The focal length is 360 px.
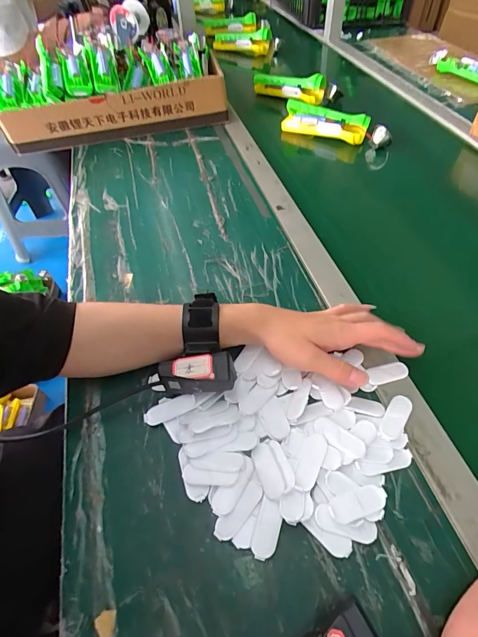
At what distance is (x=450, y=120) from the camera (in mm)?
726

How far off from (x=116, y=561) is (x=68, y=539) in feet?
0.152

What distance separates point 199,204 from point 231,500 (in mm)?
435

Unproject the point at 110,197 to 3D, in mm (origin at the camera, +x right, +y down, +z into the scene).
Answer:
(-208, -198, 600)

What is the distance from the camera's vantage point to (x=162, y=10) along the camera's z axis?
995 mm

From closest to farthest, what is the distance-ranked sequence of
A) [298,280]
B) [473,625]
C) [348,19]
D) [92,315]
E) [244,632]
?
[473,625]
[244,632]
[92,315]
[298,280]
[348,19]

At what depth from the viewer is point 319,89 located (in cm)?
77.9

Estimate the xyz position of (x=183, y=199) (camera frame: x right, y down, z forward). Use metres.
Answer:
(-0.087, -0.193, 0.583)

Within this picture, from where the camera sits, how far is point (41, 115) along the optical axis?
2.202 feet

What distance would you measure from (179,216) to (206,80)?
1.019 ft

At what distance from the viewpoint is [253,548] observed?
0.275m

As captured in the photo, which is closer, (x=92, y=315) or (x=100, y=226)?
(x=92, y=315)

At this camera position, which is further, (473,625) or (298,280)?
(298,280)

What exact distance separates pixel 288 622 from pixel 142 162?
681 millimetres

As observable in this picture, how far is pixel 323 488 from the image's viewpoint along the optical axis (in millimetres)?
293

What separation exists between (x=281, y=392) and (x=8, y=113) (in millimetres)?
689

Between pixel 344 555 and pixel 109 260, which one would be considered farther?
pixel 109 260

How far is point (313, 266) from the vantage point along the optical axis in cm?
47.2

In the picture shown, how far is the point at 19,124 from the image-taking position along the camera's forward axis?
669mm

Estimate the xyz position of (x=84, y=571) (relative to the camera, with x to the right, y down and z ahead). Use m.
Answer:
(-0.117, 0.194, 0.285)

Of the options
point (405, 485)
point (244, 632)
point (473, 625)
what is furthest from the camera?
point (405, 485)

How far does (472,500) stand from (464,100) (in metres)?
0.887

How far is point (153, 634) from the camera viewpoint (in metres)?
0.257
